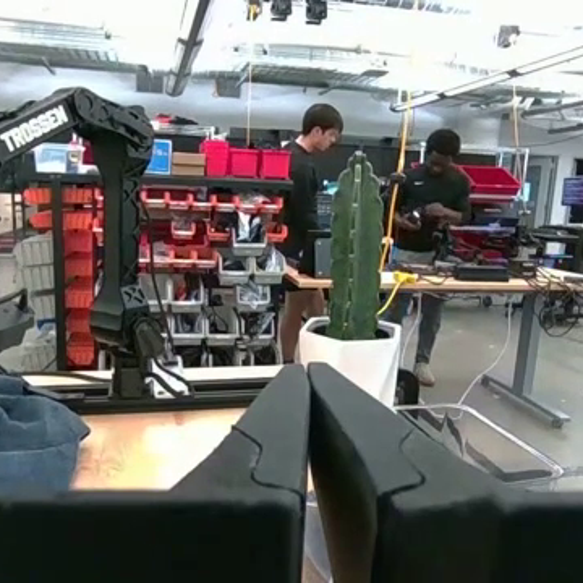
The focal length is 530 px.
Input: If the arm picks up the cactus near (355, 201) and sets it down on the blue denim hat near (2, 447), is its sideways motion in the image rightward?
Output: No
Input: Which way would a fan aimed from the blue denim hat near (2, 447) at the cactus near (355, 201) push the air, left or right as seen by the camera?
Output: Right
